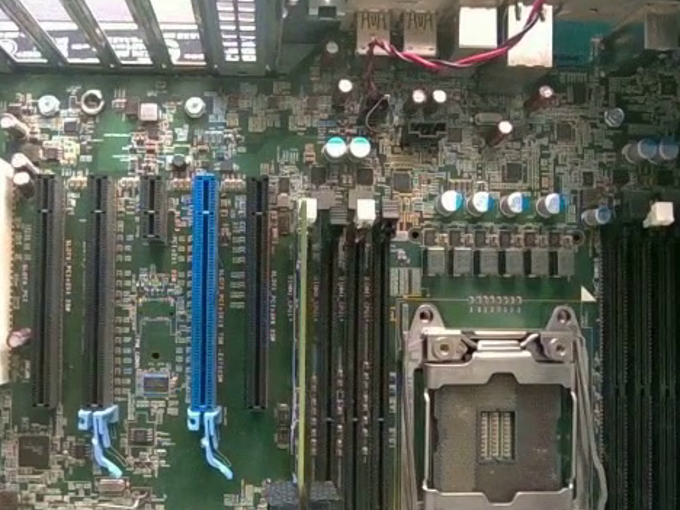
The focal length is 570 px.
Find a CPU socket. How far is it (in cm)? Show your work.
Location: (499, 426)
Endpoints: (400, 431), (593, 435)
Size in pixels = sqrt((593 - 400)**2 + (435 - 431)**2) = 193 px
True size ~ 7.8 cm
Depth = focal length * true size / size in pixels = 570 * 7.8 / 193 = 23.0 cm
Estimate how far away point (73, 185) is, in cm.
22.7
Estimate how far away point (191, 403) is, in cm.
22.2
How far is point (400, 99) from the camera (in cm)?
22.9
